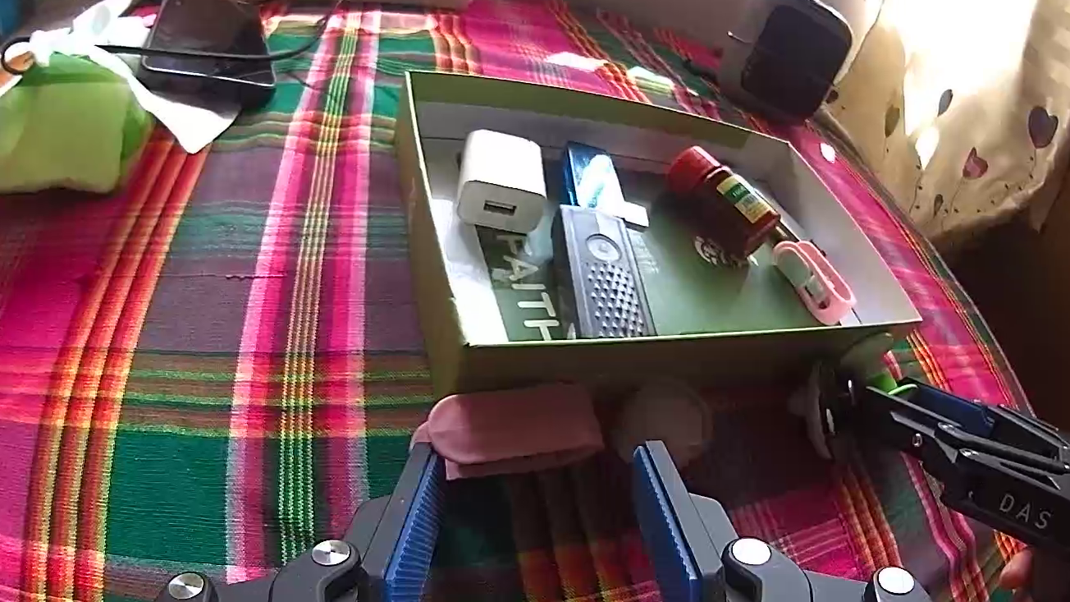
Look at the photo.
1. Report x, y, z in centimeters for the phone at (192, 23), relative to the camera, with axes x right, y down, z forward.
(-20.1, -17.6, 20.6)
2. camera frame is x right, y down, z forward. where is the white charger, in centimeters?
(-1.2, -5.4, 18.3)
